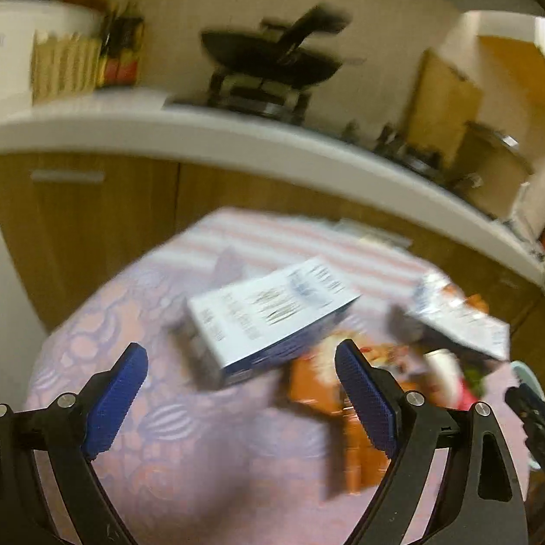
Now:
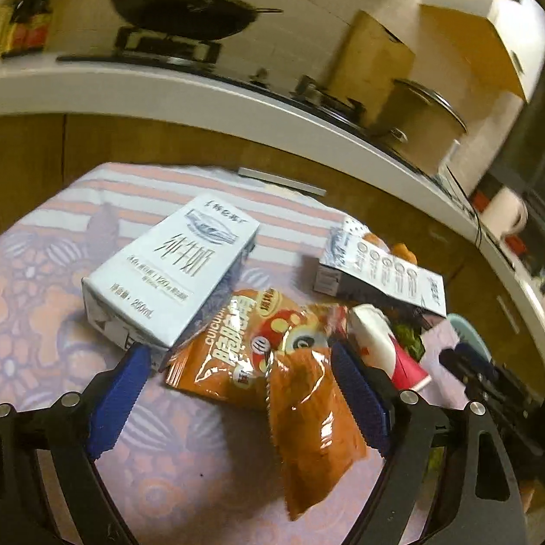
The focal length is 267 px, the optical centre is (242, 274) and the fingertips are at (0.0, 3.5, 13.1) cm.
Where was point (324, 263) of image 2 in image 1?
[408, 312]
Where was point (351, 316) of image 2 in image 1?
[428, 359]
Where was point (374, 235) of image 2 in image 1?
[452, 286]
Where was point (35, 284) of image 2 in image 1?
[170, 313]
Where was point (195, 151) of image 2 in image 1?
[300, 202]
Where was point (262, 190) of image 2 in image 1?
[359, 240]
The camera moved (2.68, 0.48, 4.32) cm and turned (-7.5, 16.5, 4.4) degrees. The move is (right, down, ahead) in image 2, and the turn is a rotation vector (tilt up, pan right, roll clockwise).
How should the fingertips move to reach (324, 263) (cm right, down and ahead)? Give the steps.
Match in image 1: (408, 312)
Lens distortion: too large to triangulate
Depth by eye ≈ 21.0 cm
Right of the camera ≈ 6.7 cm
Down from the camera ≈ -0.9 cm
From the fingertips = (right, down, depth) - fingertips = (6.7, -0.9, 21.0) - (0.0, 3.5, 13.1) = (6.7, -4.4, 7.9) cm
If I closed now, would that point be between the fingertips? no
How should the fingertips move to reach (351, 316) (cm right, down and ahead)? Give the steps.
Match in image 1: (428, 359)
Lens distortion: too large to triangulate
Depth by eye ≈ 17.2 cm
Right of the camera ≈ 7.6 cm
Down from the camera ≈ 2.9 cm
From the fingertips = (right, down, depth) - fingertips = (7.6, 2.9, 17.2) - (0.0, 3.5, 13.1) = (7.6, -0.6, 4.1) cm
If I closed now, would that point be between the fingertips? no
